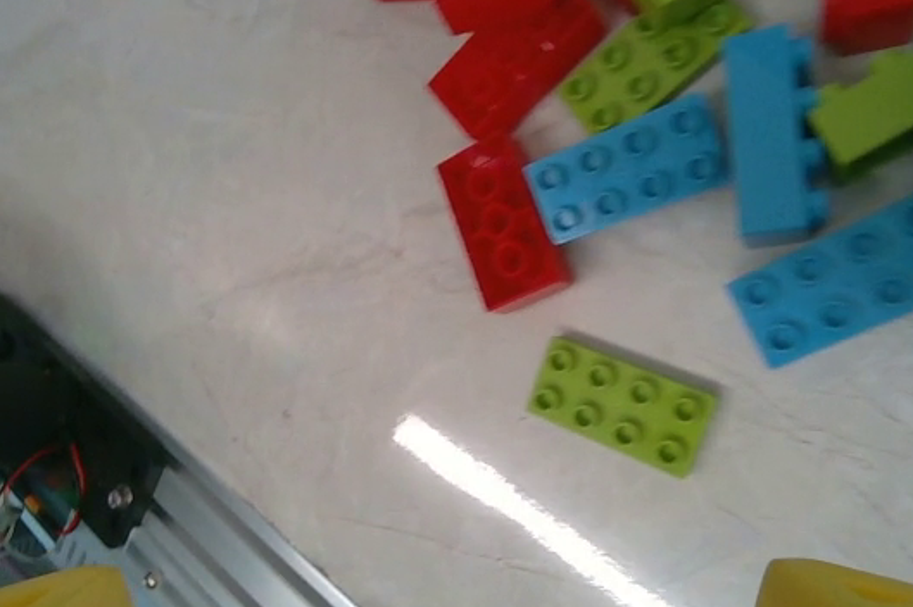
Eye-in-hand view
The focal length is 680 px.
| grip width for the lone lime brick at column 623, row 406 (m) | 0.031 |
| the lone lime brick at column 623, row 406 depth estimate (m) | 0.247 |
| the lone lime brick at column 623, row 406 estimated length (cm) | 6.2 |
